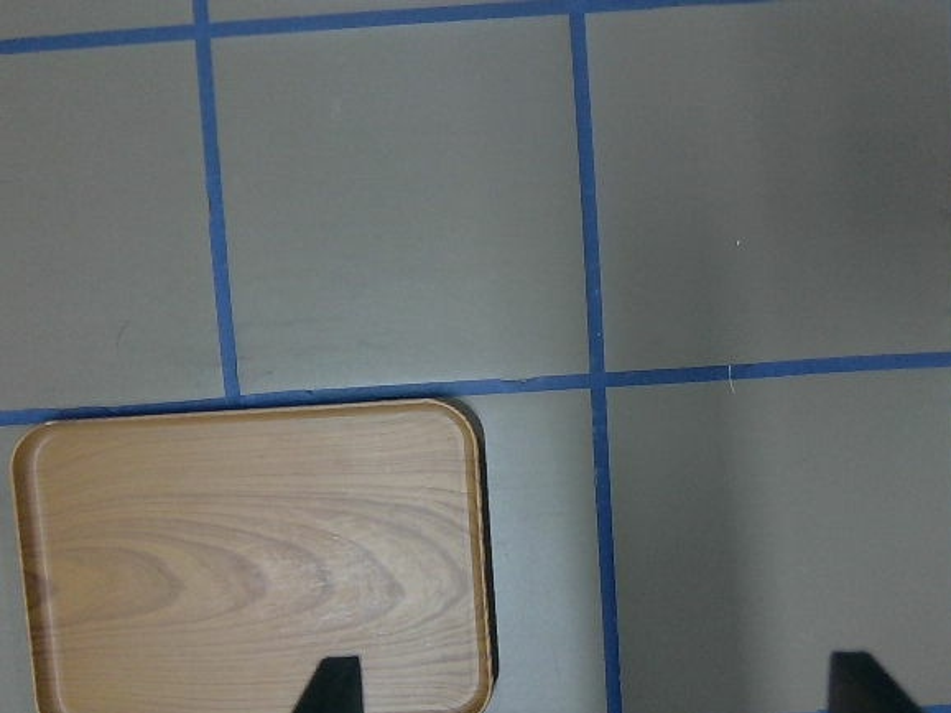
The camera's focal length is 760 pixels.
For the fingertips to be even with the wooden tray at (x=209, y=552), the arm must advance 34.6 cm.
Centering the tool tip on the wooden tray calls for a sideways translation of 22.9 cm to the left.
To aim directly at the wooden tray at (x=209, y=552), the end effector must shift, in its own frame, down.
